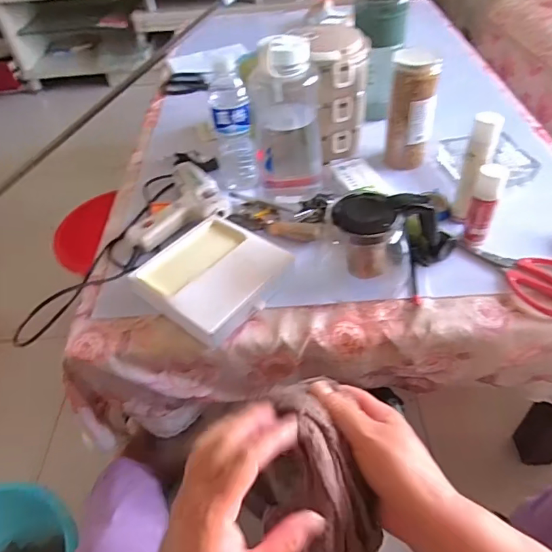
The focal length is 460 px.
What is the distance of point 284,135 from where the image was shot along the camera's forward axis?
2.328 feet

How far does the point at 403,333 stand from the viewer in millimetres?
567

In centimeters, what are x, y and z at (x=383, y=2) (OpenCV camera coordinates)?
(18.8, -47.8, 79.9)

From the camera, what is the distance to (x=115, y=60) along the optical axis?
233.1 cm

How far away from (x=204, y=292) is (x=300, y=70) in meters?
0.327

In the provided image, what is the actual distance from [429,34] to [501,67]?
0.391m

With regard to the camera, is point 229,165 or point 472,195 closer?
point 472,195

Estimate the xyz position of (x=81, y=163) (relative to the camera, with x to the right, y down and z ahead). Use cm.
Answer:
(-59.9, -34.5, 140.6)

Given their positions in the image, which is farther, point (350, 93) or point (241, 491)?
point (350, 93)

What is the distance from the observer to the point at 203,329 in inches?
21.50

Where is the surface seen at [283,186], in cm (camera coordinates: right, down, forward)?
(1.2, -14.6, 75.0)

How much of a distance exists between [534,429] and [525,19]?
3.989 ft

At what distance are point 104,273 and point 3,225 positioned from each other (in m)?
1.008

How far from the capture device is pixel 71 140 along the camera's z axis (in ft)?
4.604

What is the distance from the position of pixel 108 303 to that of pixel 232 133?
329mm

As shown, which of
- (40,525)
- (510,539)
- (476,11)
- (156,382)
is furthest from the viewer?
(476,11)

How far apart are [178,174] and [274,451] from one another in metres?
0.583

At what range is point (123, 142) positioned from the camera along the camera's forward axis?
4.496ft

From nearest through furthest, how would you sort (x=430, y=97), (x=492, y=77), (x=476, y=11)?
1. (x=430, y=97)
2. (x=492, y=77)
3. (x=476, y=11)

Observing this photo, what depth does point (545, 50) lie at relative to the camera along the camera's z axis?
1.270 m

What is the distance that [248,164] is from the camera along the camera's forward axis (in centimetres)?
77.6

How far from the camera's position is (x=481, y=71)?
3.521 feet

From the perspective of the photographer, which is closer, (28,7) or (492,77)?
(492,77)
